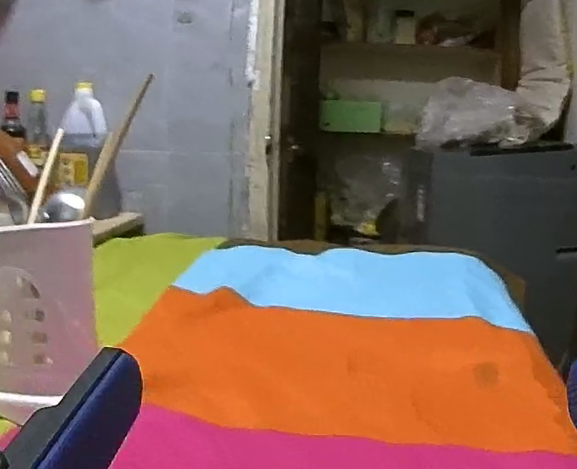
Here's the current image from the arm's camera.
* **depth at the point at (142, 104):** 0.939 meters
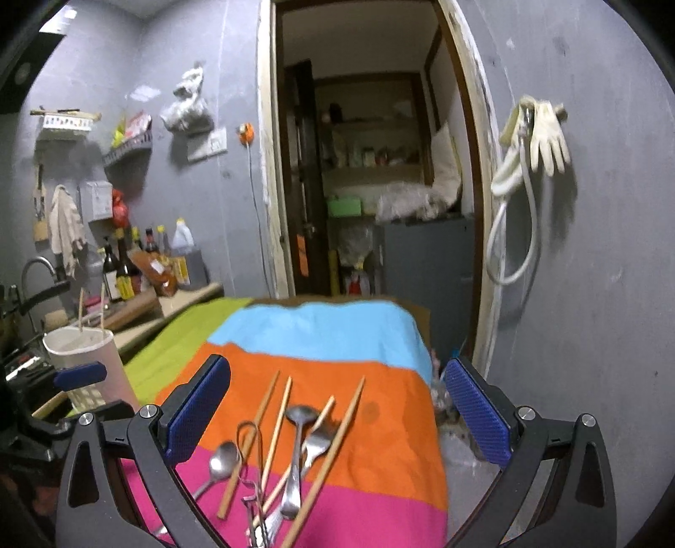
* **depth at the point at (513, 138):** 0.502 meters
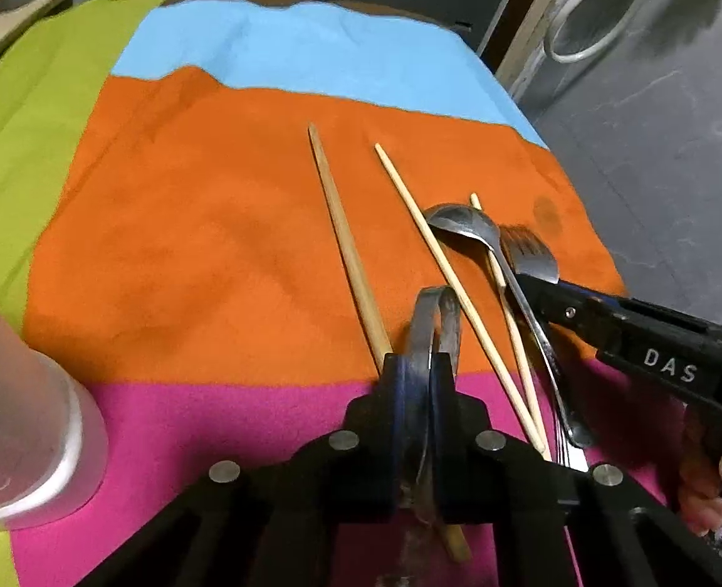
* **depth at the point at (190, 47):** 0.218 meters
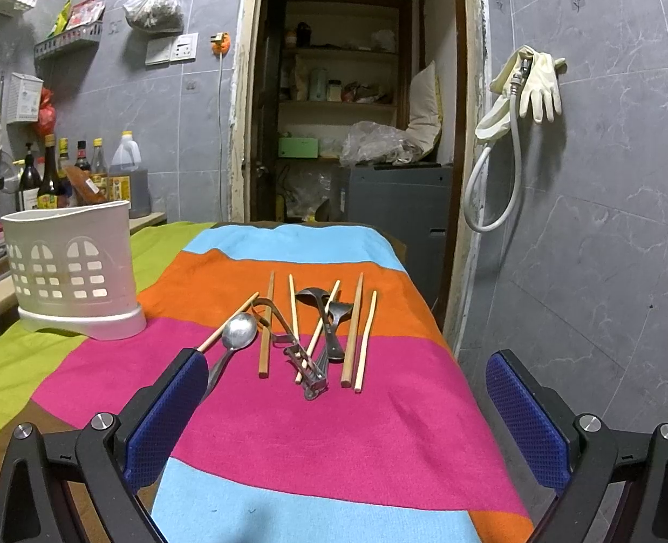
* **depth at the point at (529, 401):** 0.074 meters
